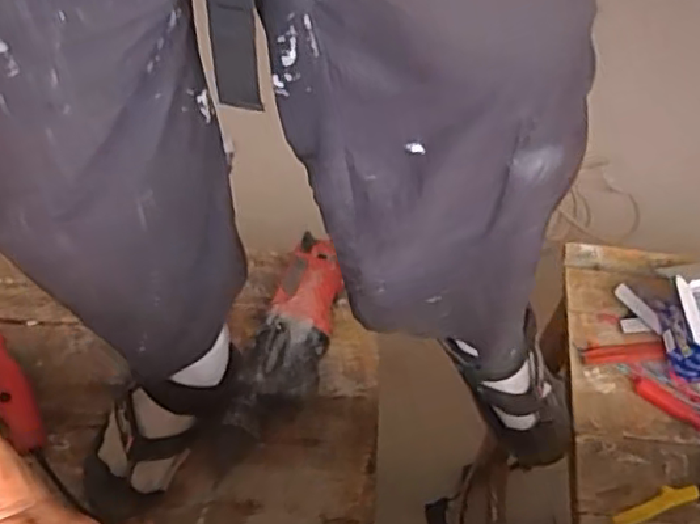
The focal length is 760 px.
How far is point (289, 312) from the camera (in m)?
0.94
